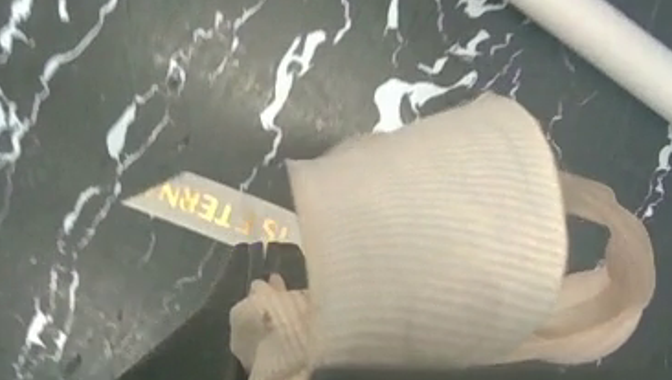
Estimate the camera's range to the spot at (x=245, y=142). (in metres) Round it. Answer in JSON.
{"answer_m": 0.37}
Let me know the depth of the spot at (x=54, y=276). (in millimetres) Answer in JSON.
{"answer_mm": 370}
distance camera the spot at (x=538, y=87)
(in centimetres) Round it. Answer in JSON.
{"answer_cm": 38}
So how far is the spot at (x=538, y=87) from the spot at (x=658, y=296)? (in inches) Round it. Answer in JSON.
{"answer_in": 5}
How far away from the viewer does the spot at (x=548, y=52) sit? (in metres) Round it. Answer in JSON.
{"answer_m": 0.38}
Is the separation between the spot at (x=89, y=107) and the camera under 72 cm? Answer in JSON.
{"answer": true}
